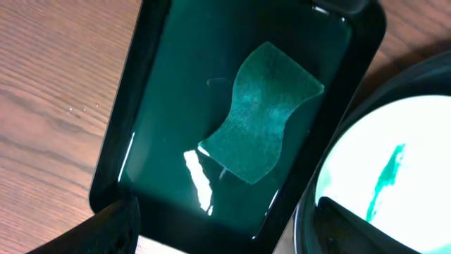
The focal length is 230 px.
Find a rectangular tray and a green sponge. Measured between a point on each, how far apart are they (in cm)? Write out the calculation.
Rectangular tray: pixel (329, 39), depth: about 21.5 cm
Green sponge: pixel (275, 85), depth: about 22.1 cm
Gap across the image: about 6.6 cm
Depth gap = 22.1 - 21.5 = 0.6 cm
Total distance = sqrt(gap across the image^2 + depth gap^2) = sqrt(6.6^2 + 0.6^2) = 6.6 cm
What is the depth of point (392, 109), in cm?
21.0
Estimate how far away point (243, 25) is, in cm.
21.7
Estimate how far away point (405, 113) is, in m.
0.216
